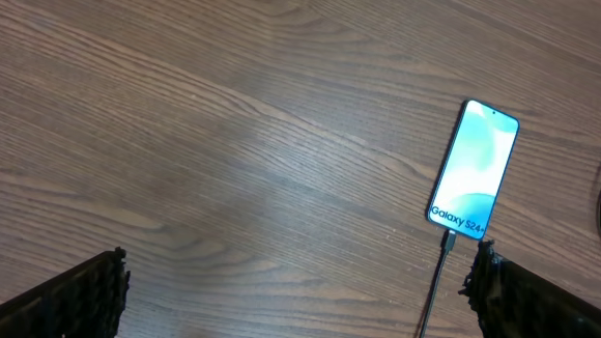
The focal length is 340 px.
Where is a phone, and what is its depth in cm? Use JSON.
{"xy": [473, 170], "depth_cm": 39.9}
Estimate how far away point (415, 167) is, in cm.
39.7
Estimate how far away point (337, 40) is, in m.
0.396
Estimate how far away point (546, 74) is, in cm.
43.2
